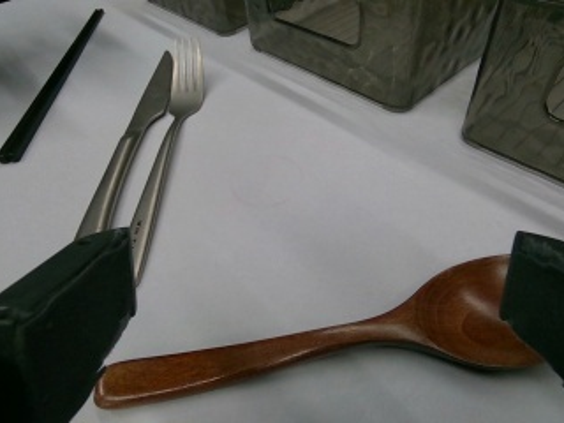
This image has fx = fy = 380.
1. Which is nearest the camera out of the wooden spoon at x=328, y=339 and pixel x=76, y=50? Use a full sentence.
Looking at the wooden spoon at x=328, y=339 and pixel x=76, y=50, what sits nearer the lens is the wooden spoon at x=328, y=339.
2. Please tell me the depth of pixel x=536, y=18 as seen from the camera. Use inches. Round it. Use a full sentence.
Measured from the camera, pixel x=536, y=18 is 6 inches away.
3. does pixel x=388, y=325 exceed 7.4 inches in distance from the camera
No.
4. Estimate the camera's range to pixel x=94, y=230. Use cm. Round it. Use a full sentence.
The distance between the lens and pixel x=94, y=230 is 19 centimetres.
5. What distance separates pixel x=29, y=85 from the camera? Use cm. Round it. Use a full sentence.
The distance from the camera to pixel x=29, y=85 is 31 centimetres.
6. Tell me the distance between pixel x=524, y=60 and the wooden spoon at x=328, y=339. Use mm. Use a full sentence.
Going straight from pixel x=524, y=60 to the wooden spoon at x=328, y=339 covers 146 millimetres.
